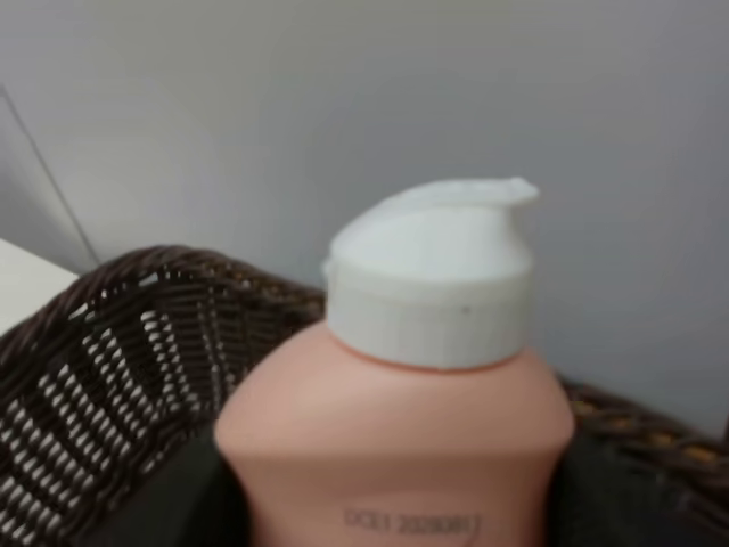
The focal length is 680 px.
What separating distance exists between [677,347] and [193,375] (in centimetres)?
26.1

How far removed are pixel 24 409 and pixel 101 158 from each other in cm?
24.9

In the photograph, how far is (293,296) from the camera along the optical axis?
318 millimetres

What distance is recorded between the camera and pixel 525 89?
1.009ft

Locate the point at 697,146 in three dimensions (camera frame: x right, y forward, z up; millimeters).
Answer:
(141, 292, 56)

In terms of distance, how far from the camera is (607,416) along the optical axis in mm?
252

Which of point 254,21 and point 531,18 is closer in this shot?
point 531,18

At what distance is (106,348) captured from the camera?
34.2cm

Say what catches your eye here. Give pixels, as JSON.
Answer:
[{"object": "pink bottle", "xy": [422, 433]}]

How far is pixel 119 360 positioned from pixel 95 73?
0.678 ft

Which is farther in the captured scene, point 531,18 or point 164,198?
point 164,198

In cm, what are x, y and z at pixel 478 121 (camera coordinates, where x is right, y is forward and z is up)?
(5.6, 33.1, 7.6)

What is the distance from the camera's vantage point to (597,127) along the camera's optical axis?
305 mm

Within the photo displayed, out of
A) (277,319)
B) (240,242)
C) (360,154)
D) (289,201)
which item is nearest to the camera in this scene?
(277,319)

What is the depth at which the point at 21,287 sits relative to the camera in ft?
1.64

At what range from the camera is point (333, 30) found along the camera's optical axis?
335 mm

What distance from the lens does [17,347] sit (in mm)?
309

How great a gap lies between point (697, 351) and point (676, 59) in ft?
0.56
